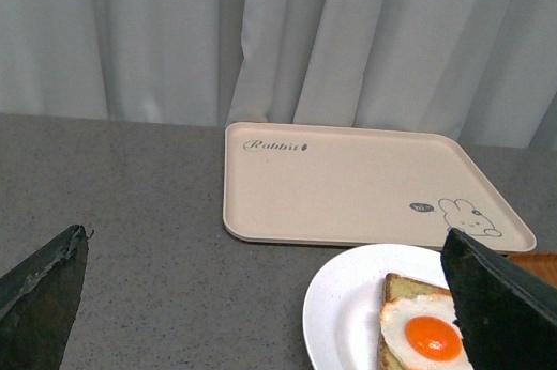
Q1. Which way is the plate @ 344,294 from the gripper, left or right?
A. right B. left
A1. A.

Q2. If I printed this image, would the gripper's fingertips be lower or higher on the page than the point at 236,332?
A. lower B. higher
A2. B.

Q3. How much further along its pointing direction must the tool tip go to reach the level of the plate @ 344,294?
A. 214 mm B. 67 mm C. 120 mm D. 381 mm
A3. A.

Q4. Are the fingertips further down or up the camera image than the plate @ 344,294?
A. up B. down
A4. A.

